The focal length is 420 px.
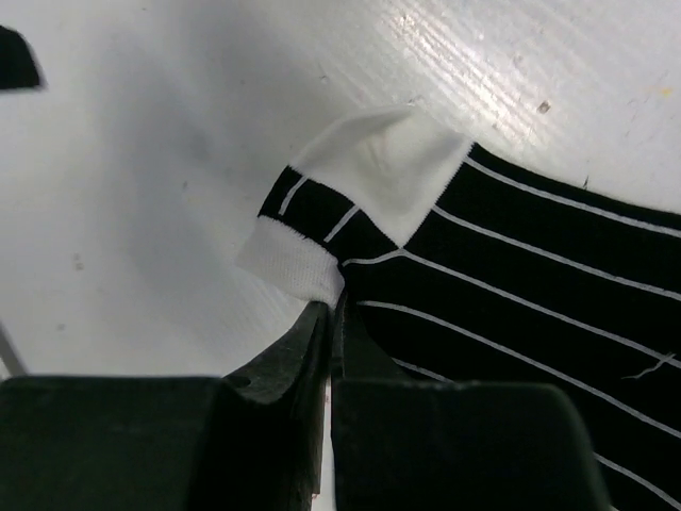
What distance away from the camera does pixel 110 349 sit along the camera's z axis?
0.214 m

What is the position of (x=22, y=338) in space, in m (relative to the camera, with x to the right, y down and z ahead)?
(-0.194, 0.050, 0.246)

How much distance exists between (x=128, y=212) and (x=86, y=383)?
18.7 cm

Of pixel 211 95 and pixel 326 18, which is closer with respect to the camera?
pixel 326 18

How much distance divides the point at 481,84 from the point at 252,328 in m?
0.124

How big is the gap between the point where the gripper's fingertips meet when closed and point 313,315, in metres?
0.030

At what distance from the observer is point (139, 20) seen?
7.28 inches

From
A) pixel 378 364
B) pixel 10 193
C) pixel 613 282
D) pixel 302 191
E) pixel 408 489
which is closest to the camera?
pixel 408 489

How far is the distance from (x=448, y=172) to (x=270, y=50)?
0.085 meters

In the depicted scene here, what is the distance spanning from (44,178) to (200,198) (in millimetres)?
112

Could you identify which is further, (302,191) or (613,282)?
(302,191)

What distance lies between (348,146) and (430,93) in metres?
0.031

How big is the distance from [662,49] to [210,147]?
15.5 cm

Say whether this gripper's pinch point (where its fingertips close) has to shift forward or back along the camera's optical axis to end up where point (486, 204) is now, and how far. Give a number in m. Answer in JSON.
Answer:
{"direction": "back", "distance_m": 0.024}

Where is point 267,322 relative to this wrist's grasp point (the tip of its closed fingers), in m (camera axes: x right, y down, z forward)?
(-0.028, 0.009, 0.020)

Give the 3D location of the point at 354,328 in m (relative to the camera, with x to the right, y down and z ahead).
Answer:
(0.001, 0.019, 0.109)

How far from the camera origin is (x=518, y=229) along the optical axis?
12.2 centimetres

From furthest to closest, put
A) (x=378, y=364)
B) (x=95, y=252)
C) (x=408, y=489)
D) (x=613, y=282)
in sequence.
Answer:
(x=95, y=252)
(x=613, y=282)
(x=378, y=364)
(x=408, y=489)

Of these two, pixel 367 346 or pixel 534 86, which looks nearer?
pixel 367 346

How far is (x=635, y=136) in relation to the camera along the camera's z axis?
0.113m

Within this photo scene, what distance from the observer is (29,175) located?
0.228 meters

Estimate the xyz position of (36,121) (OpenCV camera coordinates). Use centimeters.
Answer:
(-16.7, -7.0, 22.2)

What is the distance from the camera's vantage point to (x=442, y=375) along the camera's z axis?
132 mm

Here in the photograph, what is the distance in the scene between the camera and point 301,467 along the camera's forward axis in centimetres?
6.4

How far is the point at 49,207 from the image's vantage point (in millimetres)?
224

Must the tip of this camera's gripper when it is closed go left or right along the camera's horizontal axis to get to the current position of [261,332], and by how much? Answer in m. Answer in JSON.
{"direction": "left", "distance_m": 0.031}

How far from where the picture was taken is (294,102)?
15.6cm
